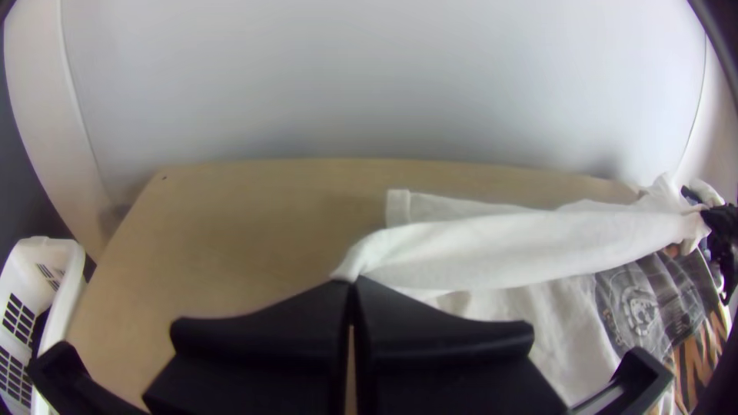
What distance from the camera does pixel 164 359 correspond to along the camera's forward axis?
0.128 metres

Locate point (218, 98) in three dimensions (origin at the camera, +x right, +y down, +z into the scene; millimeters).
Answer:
(-197, -171, 336)

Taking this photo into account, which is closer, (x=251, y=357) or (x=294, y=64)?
(x=251, y=357)

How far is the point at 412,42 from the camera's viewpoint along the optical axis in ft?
0.955

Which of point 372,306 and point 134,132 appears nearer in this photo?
point 372,306

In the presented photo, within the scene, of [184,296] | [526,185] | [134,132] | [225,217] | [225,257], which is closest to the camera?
[184,296]

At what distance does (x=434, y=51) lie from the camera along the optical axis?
0.978 feet

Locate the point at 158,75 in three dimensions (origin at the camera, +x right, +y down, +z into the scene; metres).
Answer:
(-0.299, -0.214, 0.293)

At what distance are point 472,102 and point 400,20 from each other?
164 millimetres

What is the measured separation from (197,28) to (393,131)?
1.092 ft

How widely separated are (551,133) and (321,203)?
44.3cm

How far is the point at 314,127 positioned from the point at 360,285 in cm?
33.3

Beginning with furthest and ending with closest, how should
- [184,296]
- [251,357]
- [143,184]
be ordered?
[143,184]
[184,296]
[251,357]

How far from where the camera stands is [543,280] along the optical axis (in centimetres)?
17.7

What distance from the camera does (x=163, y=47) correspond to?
262 millimetres

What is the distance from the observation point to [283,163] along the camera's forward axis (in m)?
0.294

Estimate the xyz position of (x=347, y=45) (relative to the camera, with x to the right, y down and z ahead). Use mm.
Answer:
(-4, -216, 295)

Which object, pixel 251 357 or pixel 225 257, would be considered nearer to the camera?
pixel 251 357

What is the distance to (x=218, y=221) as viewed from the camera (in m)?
0.225

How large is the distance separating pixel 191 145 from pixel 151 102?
0.366 ft

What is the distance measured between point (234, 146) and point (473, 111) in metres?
0.385

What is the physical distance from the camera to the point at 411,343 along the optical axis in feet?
0.129

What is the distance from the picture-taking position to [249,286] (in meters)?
0.178
